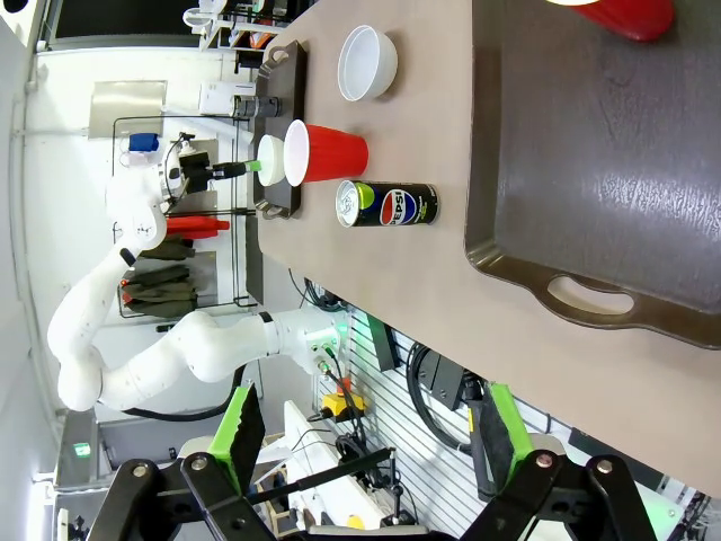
Prompt: How far away from the viewer does the spot at pixel (141, 62) sit?
Options: 15964 millimetres | 7599 millimetres | 3617 millimetres
Response: 3617 millimetres

Prompt: camera to the spot at pixel (374, 411) distance pls
Options: 952 millimetres | 590 millimetres | 366 millimetres
Response: 952 millimetres

Prompt: what is distance of the spot at pixel (597, 309) to the camera
Options: 643 millimetres | 309 millimetres
Response: 309 millimetres

